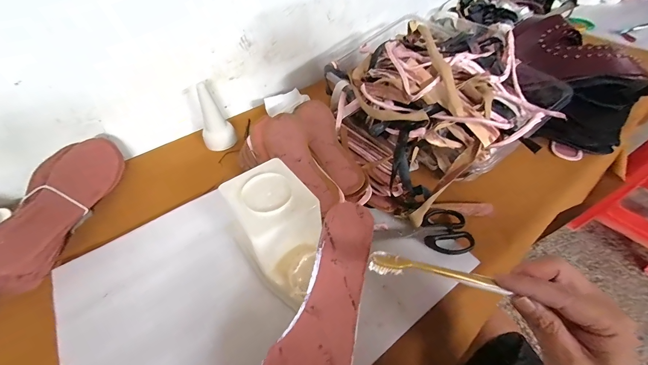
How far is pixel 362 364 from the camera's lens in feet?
1.112

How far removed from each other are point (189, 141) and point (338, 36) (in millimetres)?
450

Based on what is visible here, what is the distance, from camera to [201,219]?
473 millimetres

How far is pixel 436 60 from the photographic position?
472 mm

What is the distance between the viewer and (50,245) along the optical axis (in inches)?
17.13

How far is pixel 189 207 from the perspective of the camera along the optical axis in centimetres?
48.7

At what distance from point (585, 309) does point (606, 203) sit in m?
1.263

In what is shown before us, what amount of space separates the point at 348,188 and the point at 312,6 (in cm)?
46.8

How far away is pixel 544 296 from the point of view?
238 millimetres

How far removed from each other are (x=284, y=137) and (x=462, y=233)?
331mm

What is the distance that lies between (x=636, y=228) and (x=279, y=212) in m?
1.468

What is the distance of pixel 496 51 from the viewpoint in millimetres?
524

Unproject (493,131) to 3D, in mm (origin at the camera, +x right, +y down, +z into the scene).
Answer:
(255, -76, 432)

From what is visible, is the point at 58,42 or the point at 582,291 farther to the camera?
the point at 58,42

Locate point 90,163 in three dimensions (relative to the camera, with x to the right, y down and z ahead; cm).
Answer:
(-41.1, -3.3, 50.6)

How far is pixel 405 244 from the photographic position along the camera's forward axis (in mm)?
445

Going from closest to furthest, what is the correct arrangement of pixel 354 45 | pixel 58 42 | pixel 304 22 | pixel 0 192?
pixel 58 42
pixel 0 192
pixel 304 22
pixel 354 45

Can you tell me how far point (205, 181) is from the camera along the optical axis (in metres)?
0.576

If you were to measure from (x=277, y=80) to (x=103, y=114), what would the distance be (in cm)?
36.7

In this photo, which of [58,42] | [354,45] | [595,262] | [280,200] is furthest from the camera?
[595,262]

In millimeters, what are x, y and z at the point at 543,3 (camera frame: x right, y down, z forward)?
(695, -566, 909)

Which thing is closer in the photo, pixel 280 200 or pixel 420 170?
pixel 280 200

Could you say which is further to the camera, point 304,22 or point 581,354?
point 304,22
